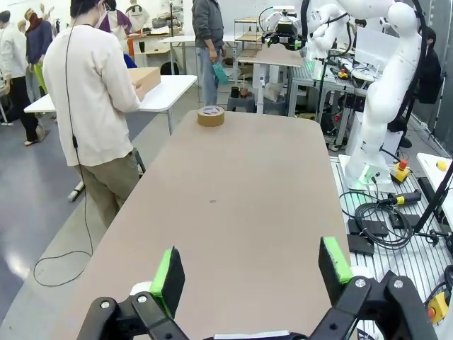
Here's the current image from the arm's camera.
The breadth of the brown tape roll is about four inches.
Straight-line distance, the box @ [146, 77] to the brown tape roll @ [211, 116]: twenty-five inches.
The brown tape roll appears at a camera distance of thirty-nine inches.
